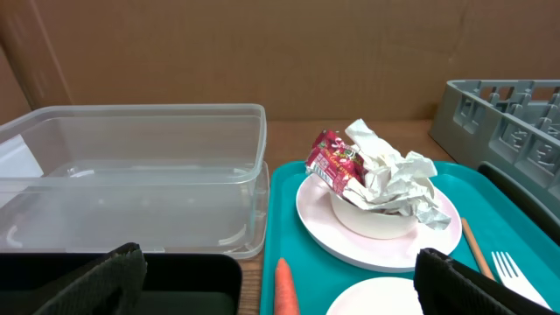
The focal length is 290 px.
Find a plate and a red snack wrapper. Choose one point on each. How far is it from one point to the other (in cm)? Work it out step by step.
Plate: at (378, 255), depth ≈ 29.0 cm
Red snack wrapper: at (335, 162), depth ≈ 32.6 cm
Gap across the image ≈ 10.2 cm
Depth gap = 32.6 - 29.0 = 3.6 cm
Straight-line distance = √(gap across the image² + depth gap²) = √(10.2² + 3.6²) = 10.8 cm
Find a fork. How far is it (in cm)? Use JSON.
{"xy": [514, 280], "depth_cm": 26.4}
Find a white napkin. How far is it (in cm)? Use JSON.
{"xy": [394, 192], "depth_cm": 26.2}
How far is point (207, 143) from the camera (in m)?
0.425
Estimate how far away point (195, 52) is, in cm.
54.8
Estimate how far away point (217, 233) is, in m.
0.305
